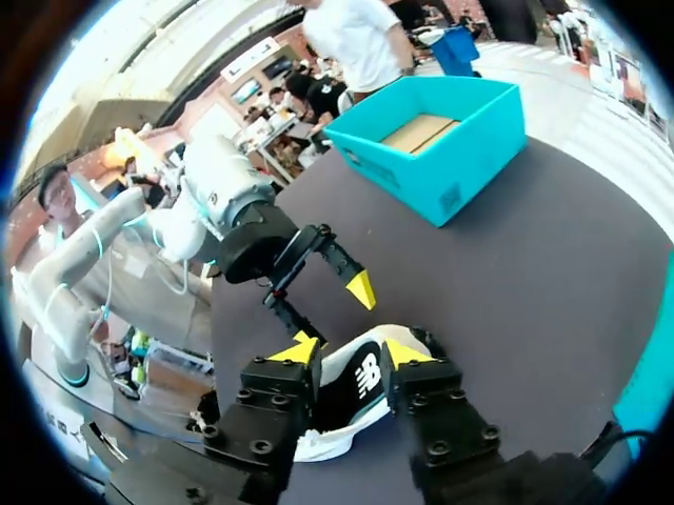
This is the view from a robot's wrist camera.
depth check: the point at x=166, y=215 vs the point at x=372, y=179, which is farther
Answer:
point at x=372, y=179
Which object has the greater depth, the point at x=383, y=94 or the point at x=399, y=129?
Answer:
point at x=399, y=129
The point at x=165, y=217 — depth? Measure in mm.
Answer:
290
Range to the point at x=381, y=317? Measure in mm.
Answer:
322
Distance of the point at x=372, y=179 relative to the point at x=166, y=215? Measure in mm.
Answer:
440
